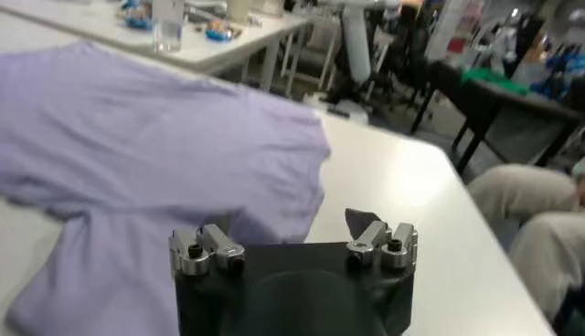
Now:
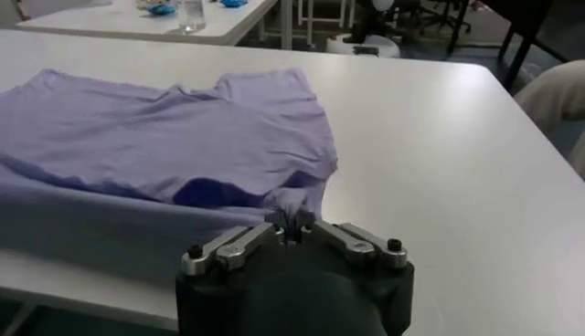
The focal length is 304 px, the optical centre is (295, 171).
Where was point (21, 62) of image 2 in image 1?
out of view
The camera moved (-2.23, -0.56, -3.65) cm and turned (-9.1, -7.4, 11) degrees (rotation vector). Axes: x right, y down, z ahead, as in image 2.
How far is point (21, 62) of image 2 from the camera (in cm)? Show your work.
In image 1: out of view, so can't triangulate
Estimated depth ≈ 61.7 cm
